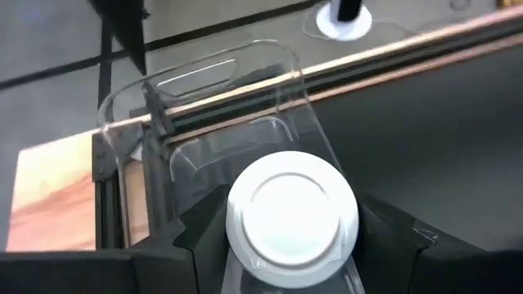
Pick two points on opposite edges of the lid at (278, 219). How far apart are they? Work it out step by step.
Real size ≈ 4.3 cm
Edges: (227, 219), (357, 219)
Size in pixels = 357 − 227 = 130 px
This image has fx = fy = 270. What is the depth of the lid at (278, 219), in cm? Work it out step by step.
Distance = focal length × real size ÷ size in pixels = 270 × 4.3 ÷ 130 = 8.9 cm
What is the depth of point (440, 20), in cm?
136.4
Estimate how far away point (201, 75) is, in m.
0.237
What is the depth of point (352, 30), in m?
1.381
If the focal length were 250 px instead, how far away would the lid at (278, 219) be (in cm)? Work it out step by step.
Distance = focal length × real size ÷ size in pixels = 250 × 4.3 ÷ 130 = 8.3 cm
